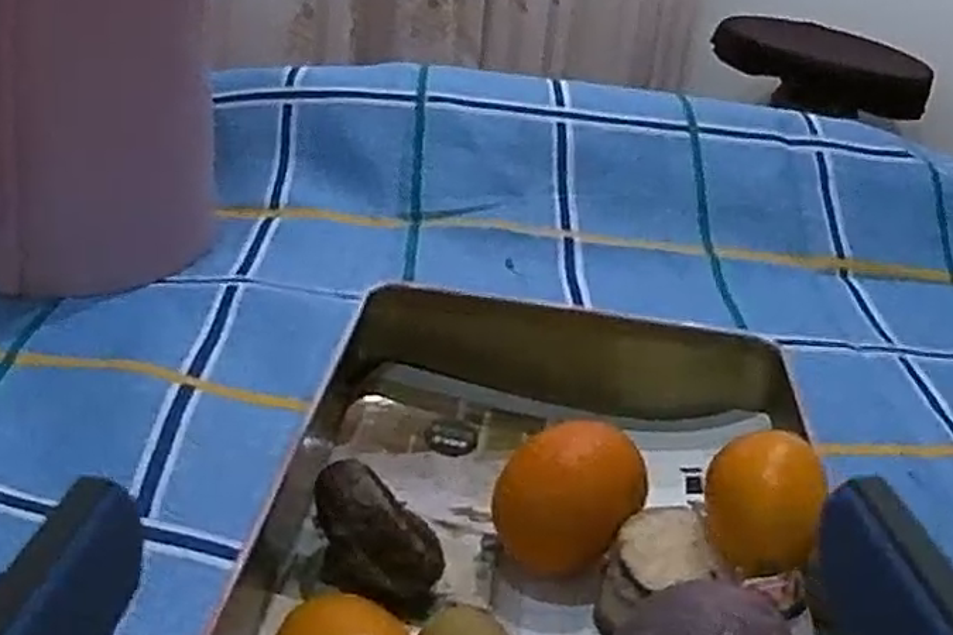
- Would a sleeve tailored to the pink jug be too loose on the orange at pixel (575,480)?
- Yes.
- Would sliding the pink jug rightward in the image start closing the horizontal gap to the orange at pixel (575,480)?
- Yes.
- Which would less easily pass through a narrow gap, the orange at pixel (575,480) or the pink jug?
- The pink jug.
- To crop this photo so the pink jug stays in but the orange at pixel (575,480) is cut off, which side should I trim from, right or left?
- Right.
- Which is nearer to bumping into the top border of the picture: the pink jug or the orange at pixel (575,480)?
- The pink jug.
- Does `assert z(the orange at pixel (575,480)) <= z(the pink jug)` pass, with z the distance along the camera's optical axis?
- Yes.
